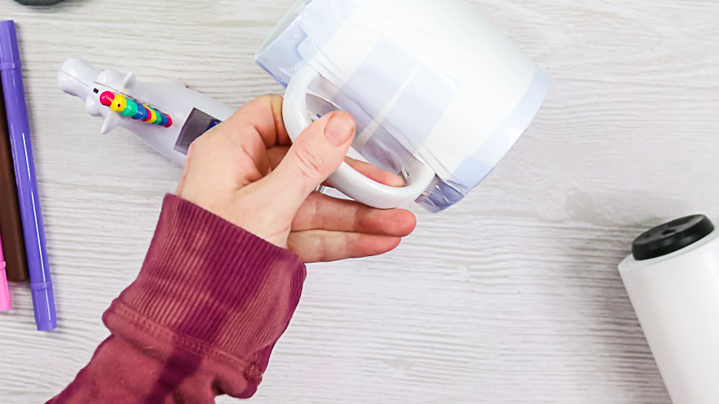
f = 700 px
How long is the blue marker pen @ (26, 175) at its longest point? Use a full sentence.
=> The longest side of the blue marker pen @ (26, 175) is approximately 0.141 m.
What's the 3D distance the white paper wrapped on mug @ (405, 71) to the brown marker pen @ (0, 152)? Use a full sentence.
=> The straight-line distance between the white paper wrapped on mug @ (405, 71) and the brown marker pen @ (0, 152) is 0.191 m.
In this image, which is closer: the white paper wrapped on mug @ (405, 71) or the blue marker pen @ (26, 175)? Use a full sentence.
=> Of the blue marker pen @ (26, 175) and the white paper wrapped on mug @ (405, 71), the one nearer the lens is the white paper wrapped on mug.
